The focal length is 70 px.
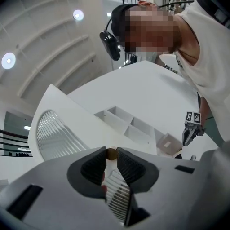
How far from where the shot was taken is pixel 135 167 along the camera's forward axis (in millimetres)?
61

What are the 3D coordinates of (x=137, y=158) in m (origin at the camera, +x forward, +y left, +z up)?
(0.069, -0.026, -0.050)

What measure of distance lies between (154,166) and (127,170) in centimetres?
4.4

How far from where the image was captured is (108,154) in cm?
10.7

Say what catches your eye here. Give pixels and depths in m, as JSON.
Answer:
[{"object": "small round knob", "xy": [111, 153], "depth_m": 0.108}]

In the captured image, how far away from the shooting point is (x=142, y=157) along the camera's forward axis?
71mm

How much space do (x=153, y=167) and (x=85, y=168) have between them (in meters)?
0.064

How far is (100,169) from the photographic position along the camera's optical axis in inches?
3.43

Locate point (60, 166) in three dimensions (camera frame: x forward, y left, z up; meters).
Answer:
(0.040, 0.046, -0.045)

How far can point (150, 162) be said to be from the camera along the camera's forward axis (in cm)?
5.7

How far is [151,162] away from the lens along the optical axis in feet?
0.186

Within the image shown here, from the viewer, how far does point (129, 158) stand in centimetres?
7.4

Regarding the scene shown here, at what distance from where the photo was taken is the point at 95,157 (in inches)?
2.85
